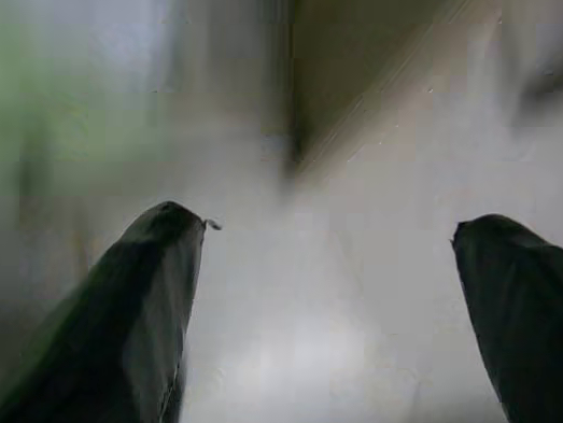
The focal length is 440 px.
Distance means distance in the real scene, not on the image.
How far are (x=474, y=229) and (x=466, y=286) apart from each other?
13 millimetres

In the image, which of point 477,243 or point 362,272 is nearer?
point 477,243

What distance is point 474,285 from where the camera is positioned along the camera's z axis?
0.302 ft

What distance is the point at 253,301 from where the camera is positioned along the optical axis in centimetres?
63.5

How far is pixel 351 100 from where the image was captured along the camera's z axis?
1.175 feet

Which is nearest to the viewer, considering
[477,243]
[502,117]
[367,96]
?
[477,243]

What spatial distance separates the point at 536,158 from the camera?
788 millimetres

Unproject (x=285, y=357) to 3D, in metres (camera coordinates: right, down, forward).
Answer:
(0.006, 0.210, 0.631)

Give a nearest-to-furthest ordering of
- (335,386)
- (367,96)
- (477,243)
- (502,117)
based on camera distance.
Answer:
1. (477,243)
2. (367,96)
3. (335,386)
4. (502,117)

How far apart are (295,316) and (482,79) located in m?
0.548

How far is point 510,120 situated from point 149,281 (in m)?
0.864

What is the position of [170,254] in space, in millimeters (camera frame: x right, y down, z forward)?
(-20, 8, 78)

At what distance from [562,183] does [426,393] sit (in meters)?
0.457

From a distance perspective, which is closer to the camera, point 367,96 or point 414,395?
point 367,96

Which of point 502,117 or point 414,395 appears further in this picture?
point 502,117

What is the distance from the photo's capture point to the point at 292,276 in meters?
0.652

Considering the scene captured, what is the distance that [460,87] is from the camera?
2.553 ft

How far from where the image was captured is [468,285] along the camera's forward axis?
3.77 inches

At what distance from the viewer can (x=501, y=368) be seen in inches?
3.22

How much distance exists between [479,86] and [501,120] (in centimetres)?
7.3

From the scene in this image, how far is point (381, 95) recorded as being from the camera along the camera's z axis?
29.9 centimetres

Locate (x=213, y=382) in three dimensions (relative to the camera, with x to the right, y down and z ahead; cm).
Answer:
(-9.0, 22.8, 59.0)

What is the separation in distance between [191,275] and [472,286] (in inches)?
2.37
